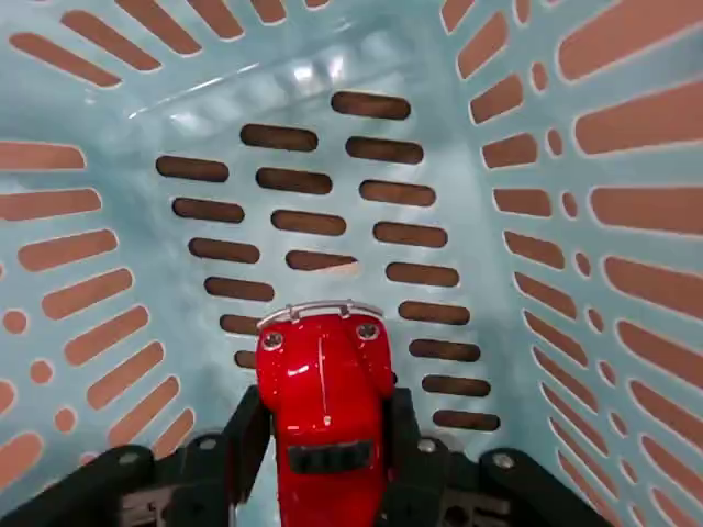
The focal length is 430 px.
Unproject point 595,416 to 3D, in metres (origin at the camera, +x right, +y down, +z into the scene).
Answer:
(0.094, 0.057, 0.163)

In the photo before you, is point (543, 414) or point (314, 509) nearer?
point (314, 509)

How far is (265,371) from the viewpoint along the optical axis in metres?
0.134

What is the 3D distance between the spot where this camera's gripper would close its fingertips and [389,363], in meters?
0.033

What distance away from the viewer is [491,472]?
0.097 metres

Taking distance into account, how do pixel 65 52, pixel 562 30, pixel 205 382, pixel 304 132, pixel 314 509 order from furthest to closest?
pixel 205 382 > pixel 304 132 > pixel 65 52 > pixel 314 509 > pixel 562 30

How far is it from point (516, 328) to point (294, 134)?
5.84 inches

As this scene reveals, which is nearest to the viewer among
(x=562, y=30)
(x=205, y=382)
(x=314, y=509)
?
(x=562, y=30)

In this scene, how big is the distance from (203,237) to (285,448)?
131 millimetres

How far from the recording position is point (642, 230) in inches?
4.02

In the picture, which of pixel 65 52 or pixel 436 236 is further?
pixel 436 236

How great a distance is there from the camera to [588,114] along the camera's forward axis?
0.106m

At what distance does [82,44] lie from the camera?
15.1cm

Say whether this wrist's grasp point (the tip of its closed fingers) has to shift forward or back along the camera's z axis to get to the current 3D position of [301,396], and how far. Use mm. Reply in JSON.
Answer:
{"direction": "back", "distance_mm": 30}

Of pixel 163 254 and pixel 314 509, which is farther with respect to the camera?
pixel 163 254

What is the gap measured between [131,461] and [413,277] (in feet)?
0.501

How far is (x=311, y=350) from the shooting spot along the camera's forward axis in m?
0.132

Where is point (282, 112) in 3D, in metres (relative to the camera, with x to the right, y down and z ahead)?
(-0.034, -0.076, 0.205)

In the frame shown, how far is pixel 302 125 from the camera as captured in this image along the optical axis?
0.676 ft

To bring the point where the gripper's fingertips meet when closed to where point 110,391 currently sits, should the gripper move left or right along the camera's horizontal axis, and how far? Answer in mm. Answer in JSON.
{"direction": "left", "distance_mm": 90}

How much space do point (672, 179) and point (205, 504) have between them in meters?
0.113

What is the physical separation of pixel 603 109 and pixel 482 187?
0.337 feet

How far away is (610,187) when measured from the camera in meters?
0.108

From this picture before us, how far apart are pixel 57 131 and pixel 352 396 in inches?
6.52

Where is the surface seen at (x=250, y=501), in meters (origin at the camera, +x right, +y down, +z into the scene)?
(-0.061, 0.137, 0.250)

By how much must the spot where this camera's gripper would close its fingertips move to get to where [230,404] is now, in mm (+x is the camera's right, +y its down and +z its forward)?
(-61, 26, 84)

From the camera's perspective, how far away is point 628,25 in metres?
0.085
